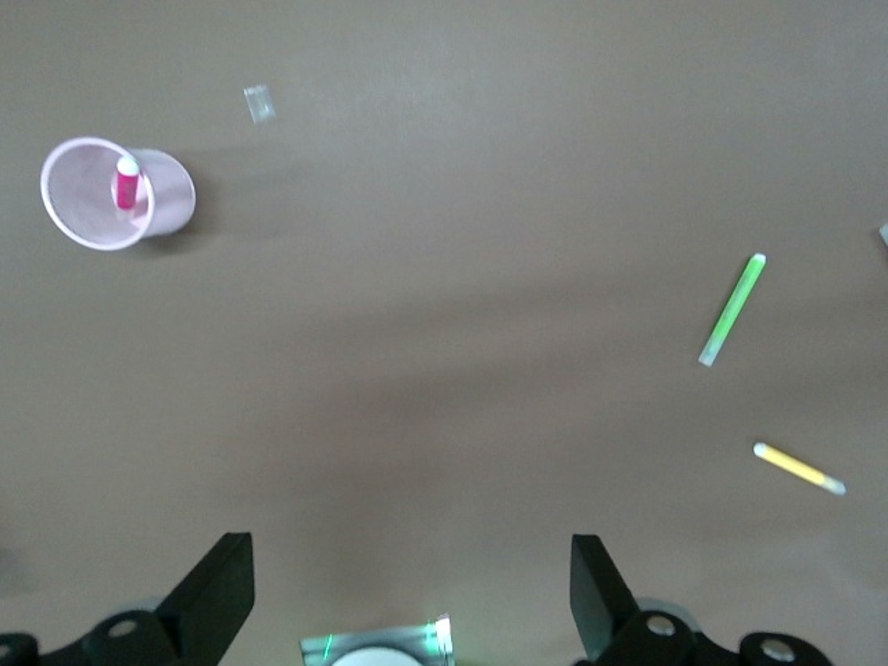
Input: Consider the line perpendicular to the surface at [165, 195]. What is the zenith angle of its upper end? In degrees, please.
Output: Around 89°
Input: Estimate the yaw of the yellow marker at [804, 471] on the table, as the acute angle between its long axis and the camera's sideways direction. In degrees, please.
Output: Around 28°
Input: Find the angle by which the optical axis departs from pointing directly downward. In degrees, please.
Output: Around 16°
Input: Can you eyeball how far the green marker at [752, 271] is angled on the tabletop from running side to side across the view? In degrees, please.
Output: Around 71°
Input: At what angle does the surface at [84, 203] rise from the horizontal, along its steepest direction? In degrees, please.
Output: Around 88°
